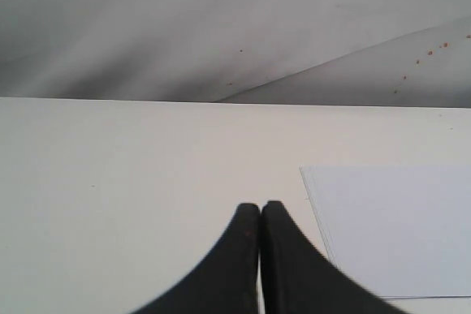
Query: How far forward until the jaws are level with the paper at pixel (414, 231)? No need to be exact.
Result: 0.28 metres more.
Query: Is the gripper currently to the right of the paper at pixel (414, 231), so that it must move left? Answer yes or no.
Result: No
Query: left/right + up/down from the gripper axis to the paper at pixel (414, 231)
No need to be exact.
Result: It's 0.17 metres right and 0.18 metres down.
